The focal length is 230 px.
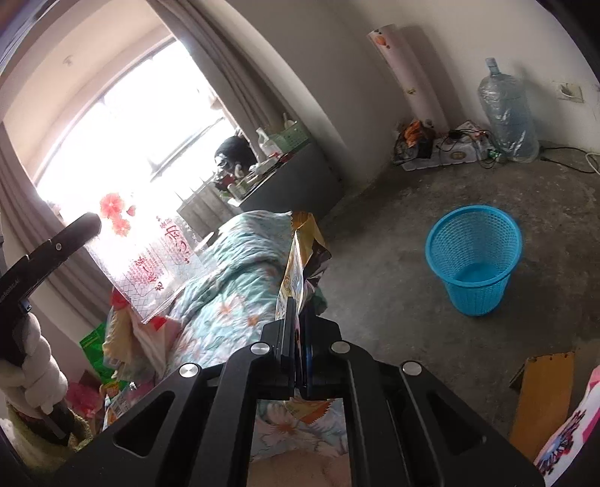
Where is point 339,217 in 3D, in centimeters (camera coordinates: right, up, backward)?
(24.1, 17.1, -130.2)

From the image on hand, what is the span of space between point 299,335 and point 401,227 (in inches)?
37.69

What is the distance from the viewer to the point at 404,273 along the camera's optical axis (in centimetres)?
76.7

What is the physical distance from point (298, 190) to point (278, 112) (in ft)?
1.999

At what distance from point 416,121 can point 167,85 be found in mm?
2663

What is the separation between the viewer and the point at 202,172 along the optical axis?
228.9cm

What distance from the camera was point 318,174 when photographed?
1345 mm

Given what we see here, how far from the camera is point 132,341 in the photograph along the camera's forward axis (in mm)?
284

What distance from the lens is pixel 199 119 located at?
7.251 ft

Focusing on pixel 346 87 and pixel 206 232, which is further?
pixel 206 232

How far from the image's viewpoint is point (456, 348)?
0.469m

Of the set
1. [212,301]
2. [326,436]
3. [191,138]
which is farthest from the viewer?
[191,138]

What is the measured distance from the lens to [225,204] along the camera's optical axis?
249.7 cm

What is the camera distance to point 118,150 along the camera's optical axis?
6.222 ft

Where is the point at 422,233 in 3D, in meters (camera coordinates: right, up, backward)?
(0.501, 0.057, -0.833)

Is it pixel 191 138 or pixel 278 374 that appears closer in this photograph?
pixel 278 374

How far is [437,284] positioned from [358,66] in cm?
136.9
